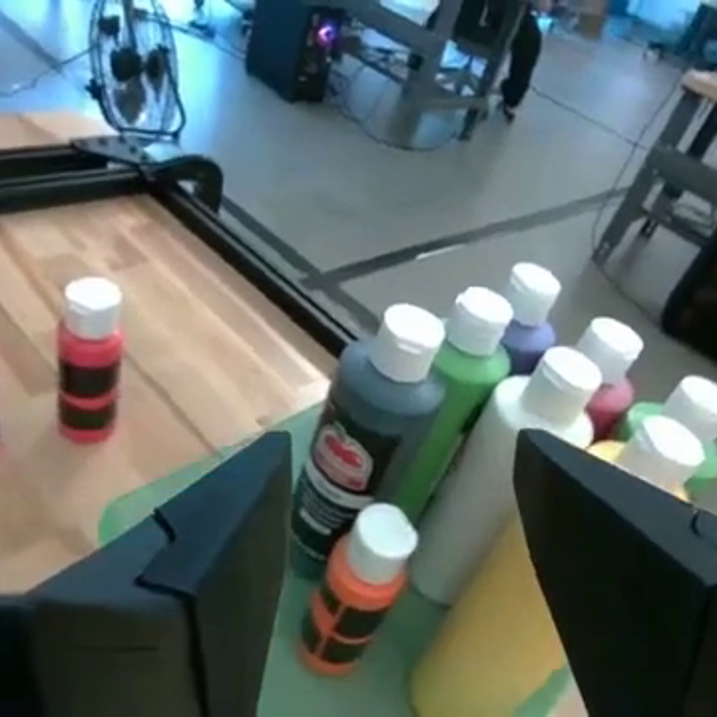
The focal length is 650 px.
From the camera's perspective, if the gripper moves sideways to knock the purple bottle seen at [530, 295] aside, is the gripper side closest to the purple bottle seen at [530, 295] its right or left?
right

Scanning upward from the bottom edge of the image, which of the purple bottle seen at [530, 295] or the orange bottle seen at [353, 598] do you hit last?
the purple bottle

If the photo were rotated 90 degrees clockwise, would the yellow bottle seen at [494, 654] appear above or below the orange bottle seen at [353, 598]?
below

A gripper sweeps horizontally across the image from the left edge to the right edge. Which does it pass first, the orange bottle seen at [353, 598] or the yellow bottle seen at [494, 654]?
the orange bottle

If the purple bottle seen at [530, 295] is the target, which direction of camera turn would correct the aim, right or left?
right

